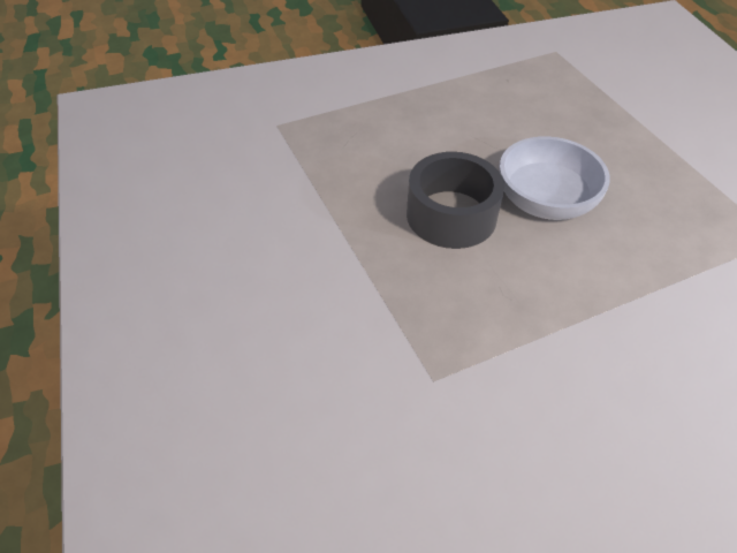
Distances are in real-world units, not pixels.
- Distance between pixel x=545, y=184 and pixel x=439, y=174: 12.3 cm
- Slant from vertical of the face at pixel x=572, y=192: 90°
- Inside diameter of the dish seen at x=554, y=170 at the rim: 10.7 cm
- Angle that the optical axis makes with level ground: 49°
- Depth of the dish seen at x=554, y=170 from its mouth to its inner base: 2.6 cm
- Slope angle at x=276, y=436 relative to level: 0°
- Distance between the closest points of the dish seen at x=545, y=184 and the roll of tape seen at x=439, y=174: 1.1 cm
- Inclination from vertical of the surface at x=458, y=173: 0°
